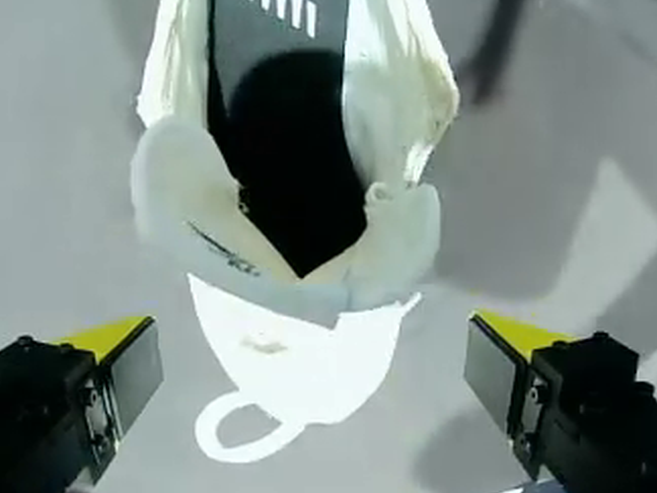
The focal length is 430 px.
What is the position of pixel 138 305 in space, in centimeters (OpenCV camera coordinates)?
(-11.4, 3.9, 24.3)

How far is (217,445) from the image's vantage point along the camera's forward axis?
0.288m

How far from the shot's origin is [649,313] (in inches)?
11.16

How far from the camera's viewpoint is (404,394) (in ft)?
0.919

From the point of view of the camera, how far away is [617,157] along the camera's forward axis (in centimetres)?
23.3

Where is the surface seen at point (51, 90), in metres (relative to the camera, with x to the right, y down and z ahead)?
(-0.157, -0.081, 0.194)

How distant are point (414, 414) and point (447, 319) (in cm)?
8.1

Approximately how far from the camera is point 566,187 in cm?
23.7

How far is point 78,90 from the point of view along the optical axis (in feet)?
0.644

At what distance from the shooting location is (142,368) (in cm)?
10.1

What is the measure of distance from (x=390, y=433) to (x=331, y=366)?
140 mm

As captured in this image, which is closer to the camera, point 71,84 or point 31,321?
point 71,84

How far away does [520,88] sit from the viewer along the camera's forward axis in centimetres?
21.3

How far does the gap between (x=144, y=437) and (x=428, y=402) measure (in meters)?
0.208

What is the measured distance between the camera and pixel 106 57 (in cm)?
19.2

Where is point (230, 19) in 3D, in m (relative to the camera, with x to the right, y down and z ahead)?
(-0.041, -0.092, 0.156)

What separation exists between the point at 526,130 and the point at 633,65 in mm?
100

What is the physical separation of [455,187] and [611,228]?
12.8 centimetres

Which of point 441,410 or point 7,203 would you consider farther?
point 441,410

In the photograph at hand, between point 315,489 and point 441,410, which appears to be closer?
point 441,410

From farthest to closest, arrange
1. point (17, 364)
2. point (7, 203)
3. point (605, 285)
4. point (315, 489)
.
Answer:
point (315, 489) → point (605, 285) → point (7, 203) → point (17, 364)

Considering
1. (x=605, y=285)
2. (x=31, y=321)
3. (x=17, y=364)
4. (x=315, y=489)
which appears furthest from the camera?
(x=315, y=489)

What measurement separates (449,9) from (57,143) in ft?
0.758
